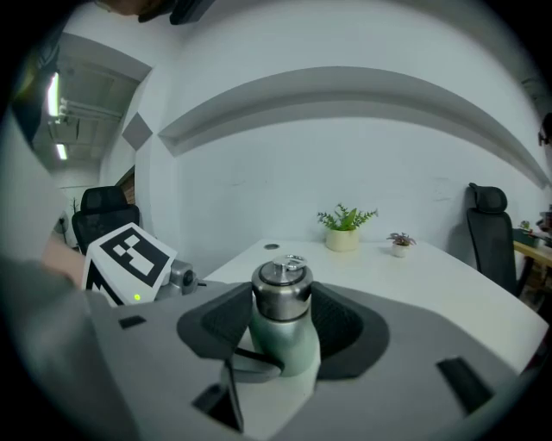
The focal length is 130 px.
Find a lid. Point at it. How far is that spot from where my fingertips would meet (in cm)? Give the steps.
Where the fingertips would meet: pixel (271, 280), depth ≈ 10.7 cm
Lid: pixel (286, 270), depth ≈ 10.8 cm
Ahead = object depth - fingertip depth = 10.8 - 10.7 = 0.1 cm
Right of the fingertips ≈ 1.3 cm
Down from the fingertips ≈ -0.9 cm
Straight-line distance = sqrt(ahead^2 + right^2 + down^2) = sqrt(0.1^2 + 1.3^2 + (-0.9)^2) = 1.6 cm
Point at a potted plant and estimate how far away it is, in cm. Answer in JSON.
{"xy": [341, 238], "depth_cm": 43.8}
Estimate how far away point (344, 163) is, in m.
0.50
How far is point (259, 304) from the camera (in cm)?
10.1
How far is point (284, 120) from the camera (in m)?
0.54
